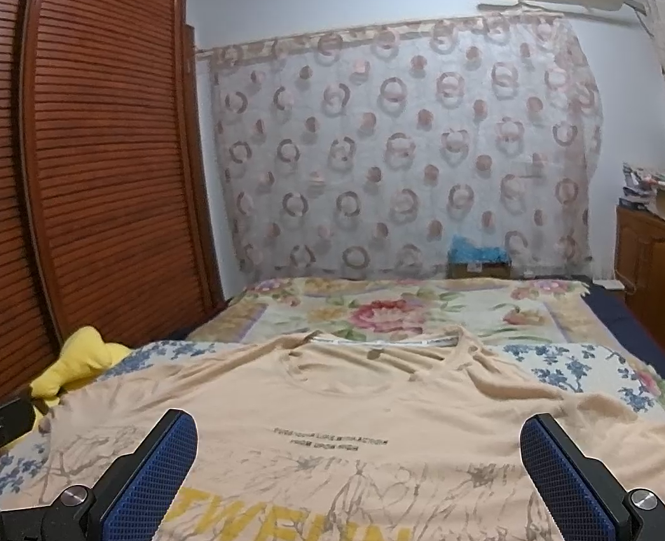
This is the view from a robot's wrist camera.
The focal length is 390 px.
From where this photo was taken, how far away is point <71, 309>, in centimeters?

84.3 centimeters

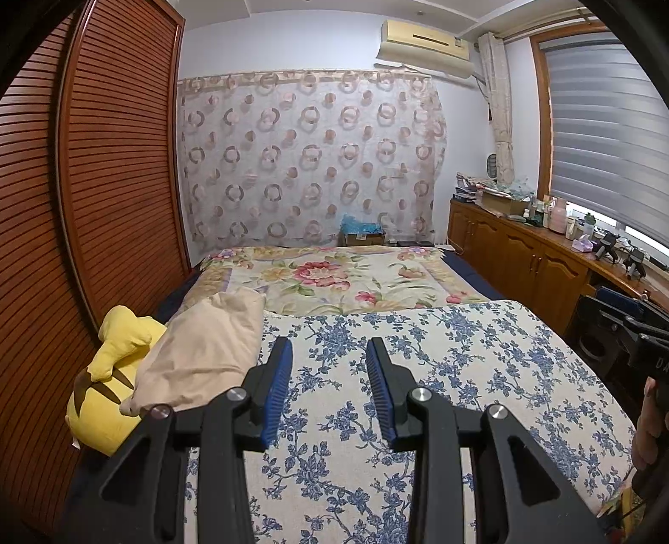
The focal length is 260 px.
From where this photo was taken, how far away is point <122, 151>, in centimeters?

61.7 centimeters

